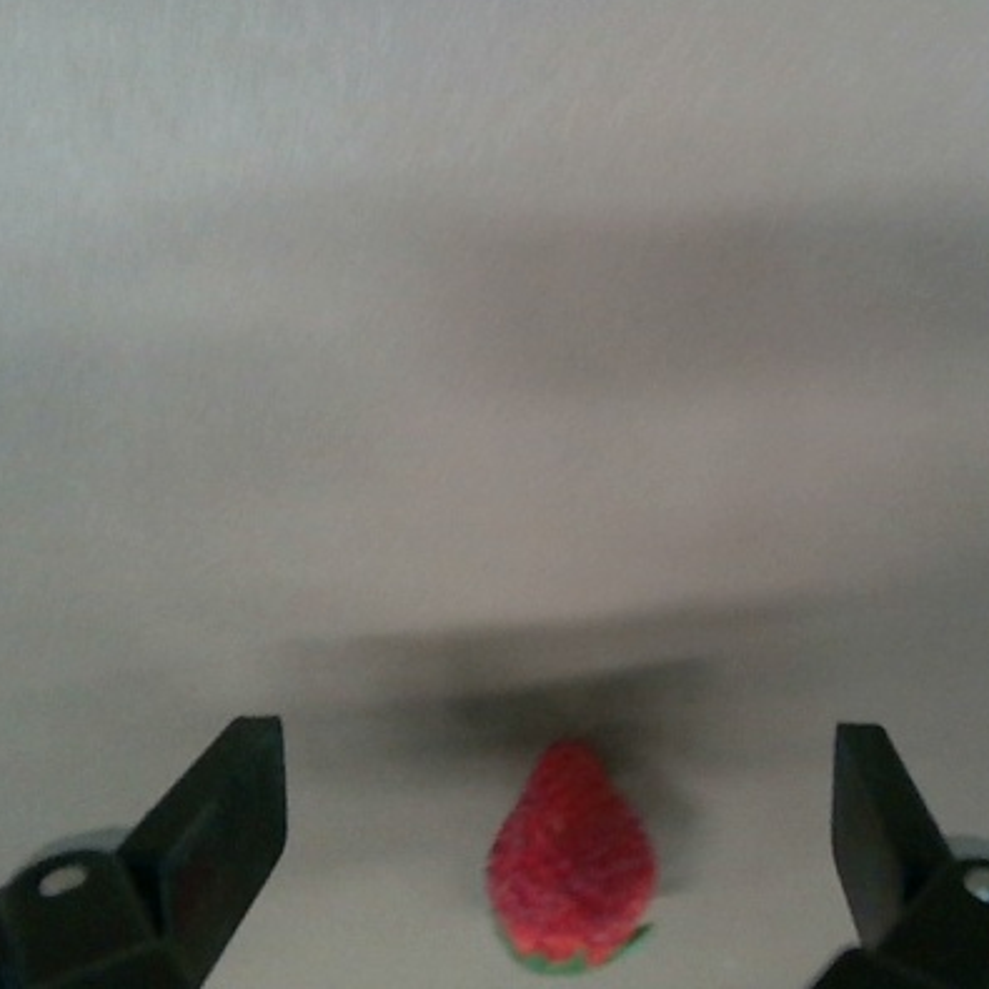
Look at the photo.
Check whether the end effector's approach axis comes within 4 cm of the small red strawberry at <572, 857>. yes
